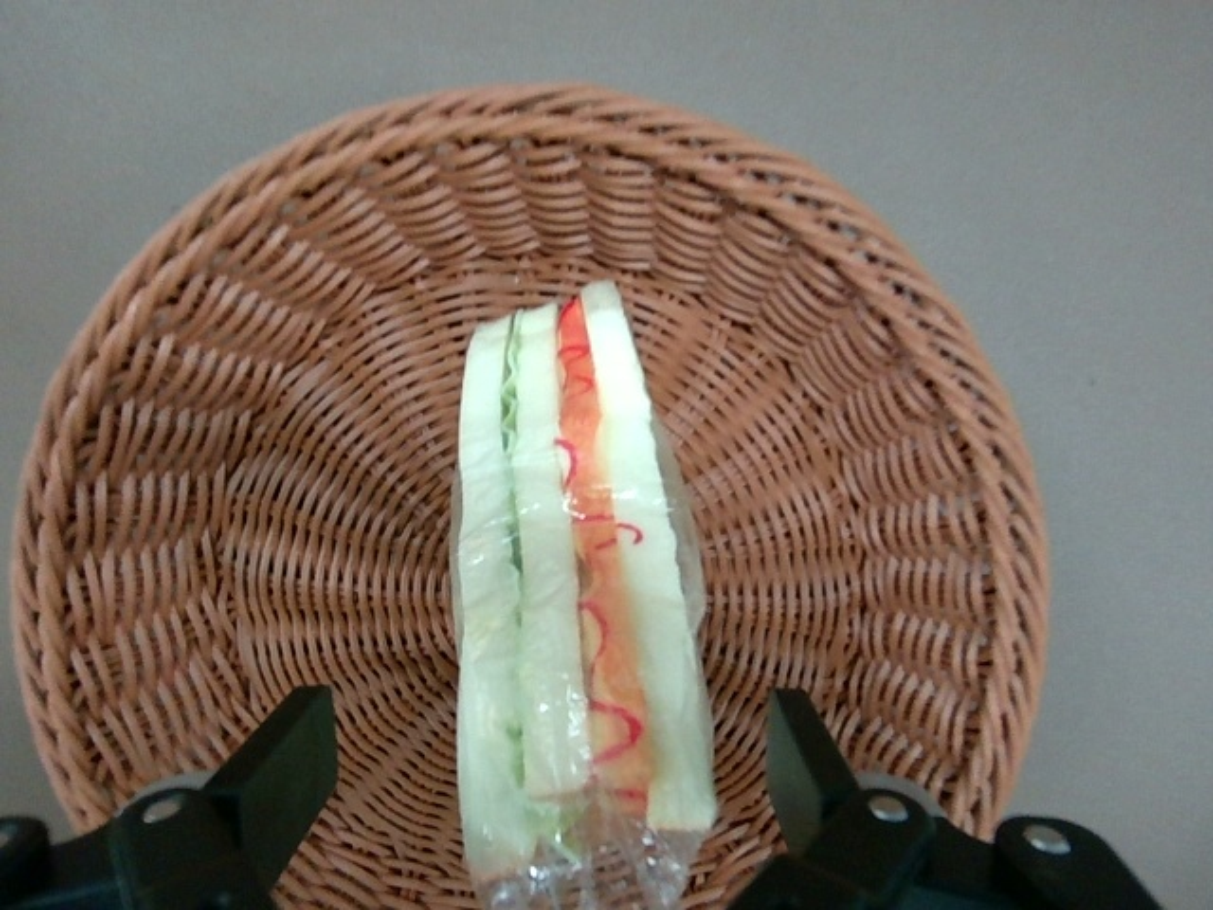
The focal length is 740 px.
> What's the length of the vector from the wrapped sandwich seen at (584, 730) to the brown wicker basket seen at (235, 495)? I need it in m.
0.169
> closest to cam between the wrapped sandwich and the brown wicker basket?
wrapped sandwich
